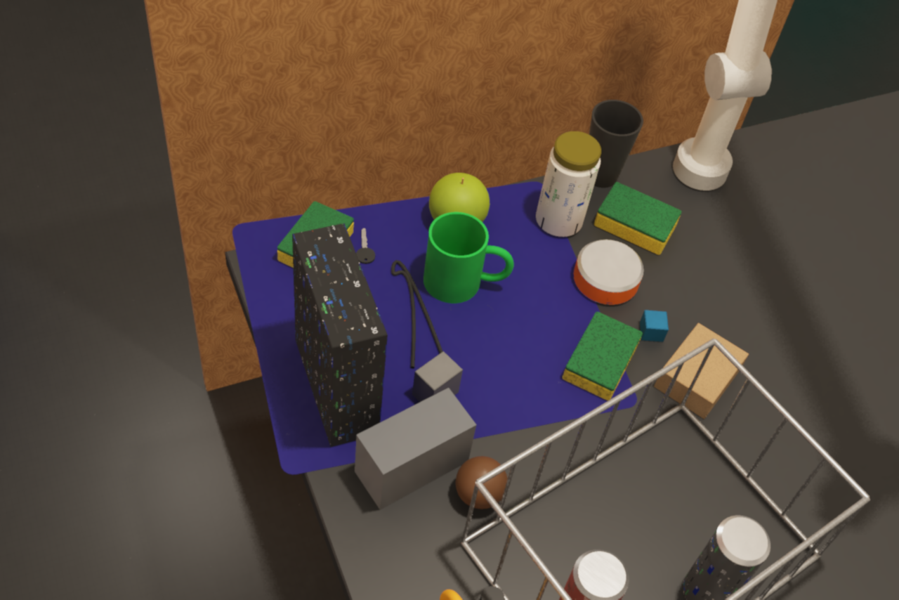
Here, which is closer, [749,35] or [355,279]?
[355,279]

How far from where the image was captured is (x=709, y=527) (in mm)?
1215

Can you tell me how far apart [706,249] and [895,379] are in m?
0.287

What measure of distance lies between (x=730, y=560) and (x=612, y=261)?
17.84 inches

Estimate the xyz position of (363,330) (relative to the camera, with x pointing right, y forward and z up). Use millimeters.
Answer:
(-85, 1089, -30)

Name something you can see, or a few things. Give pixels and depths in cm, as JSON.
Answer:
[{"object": "block", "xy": [654, 325], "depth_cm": 134.3}, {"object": "can", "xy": [608, 272], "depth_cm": 137.7}]

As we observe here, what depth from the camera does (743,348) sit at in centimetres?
136.9

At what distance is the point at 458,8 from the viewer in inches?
64.18

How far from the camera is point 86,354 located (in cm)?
218.8

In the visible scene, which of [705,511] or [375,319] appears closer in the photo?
[375,319]

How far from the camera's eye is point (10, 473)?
201.9 centimetres

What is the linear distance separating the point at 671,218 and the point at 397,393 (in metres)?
0.446

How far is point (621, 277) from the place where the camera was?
137.3cm

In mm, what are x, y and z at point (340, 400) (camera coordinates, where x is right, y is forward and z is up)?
(-115, 1158, -106)

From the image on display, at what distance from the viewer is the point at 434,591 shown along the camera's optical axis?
3.745ft

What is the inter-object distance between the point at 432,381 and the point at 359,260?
23.0 cm

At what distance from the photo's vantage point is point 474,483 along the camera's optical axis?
1164mm
